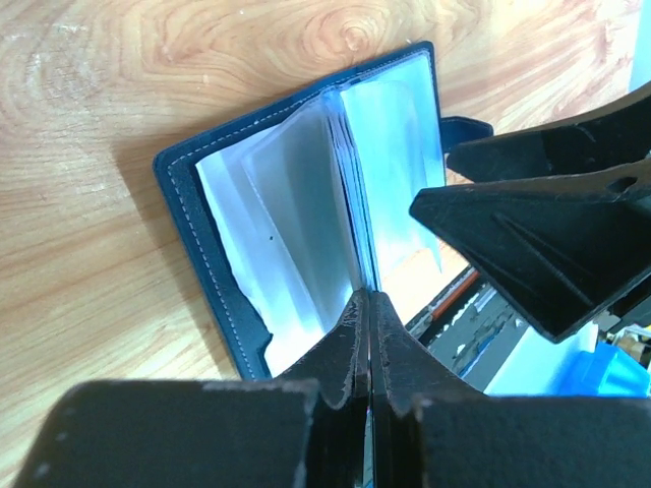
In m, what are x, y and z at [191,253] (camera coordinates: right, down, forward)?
(-0.044, 0.003, 0.153)

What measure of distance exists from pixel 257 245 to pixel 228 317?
0.095ft

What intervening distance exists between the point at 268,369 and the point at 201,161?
0.088 m

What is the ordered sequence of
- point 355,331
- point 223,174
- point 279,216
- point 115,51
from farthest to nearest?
1. point 279,216
2. point 223,174
3. point 115,51
4. point 355,331

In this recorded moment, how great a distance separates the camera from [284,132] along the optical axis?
6.65 inches

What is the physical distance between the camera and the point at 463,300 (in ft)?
1.101

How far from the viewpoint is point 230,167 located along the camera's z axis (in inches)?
6.15

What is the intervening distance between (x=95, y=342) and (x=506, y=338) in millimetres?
367

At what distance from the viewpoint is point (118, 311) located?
0.143 meters

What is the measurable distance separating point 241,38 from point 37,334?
0.358ft

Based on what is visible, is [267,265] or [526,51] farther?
[526,51]

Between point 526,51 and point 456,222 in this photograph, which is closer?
point 456,222

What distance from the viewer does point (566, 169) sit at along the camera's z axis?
197 mm

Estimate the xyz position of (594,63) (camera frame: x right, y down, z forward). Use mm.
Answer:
(283, -191, 434)

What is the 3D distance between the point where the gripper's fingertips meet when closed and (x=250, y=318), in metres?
0.052

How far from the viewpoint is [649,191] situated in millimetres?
121

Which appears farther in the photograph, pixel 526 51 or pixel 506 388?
pixel 506 388

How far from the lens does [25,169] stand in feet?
0.389

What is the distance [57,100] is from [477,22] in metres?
0.227

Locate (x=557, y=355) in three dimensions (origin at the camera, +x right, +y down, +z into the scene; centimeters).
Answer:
(33.7, 16.2, 60.2)

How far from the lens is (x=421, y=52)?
215mm

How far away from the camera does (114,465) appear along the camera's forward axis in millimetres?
32

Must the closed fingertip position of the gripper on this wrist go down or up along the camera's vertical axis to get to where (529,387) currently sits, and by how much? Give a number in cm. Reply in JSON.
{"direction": "down", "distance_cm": 16.3}

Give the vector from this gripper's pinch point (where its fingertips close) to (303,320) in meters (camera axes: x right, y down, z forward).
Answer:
(-0.024, 0.014, 0.044)

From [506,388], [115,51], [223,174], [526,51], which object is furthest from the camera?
[506,388]

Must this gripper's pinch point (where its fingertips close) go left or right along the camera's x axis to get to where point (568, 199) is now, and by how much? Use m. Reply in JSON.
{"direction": "right", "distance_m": 0.066}
